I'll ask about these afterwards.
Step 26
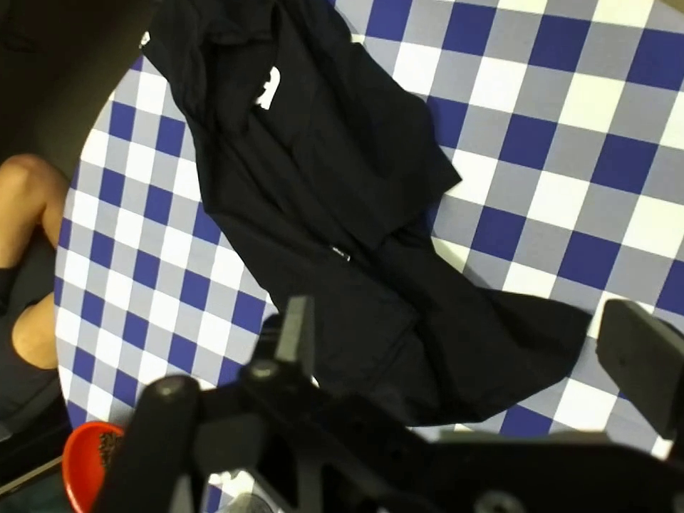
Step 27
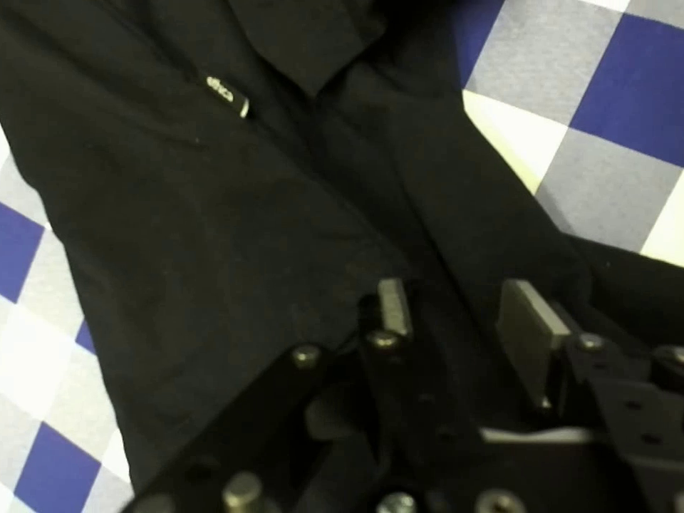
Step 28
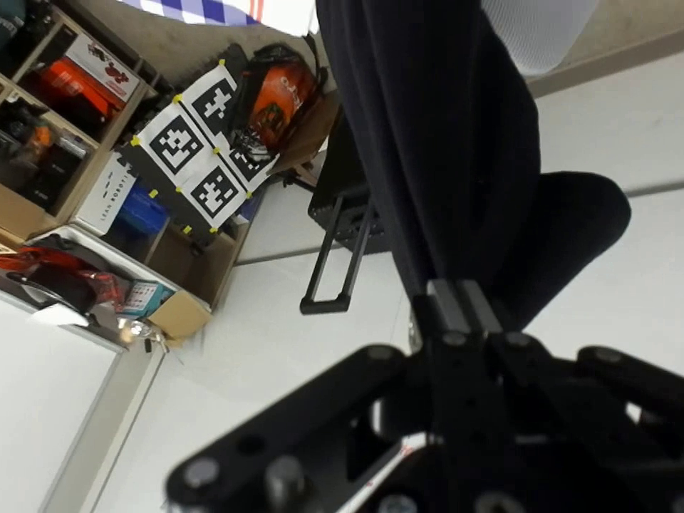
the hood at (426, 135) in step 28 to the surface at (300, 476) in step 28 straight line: 123 millimeters.
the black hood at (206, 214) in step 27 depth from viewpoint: 218 millimeters.
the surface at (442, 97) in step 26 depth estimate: 490 millimeters.
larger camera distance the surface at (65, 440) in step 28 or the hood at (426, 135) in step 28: The surface at (65, 440) in step 28.
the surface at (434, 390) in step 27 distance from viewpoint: 100 millimeters.
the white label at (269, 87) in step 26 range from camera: 562 millimeters.
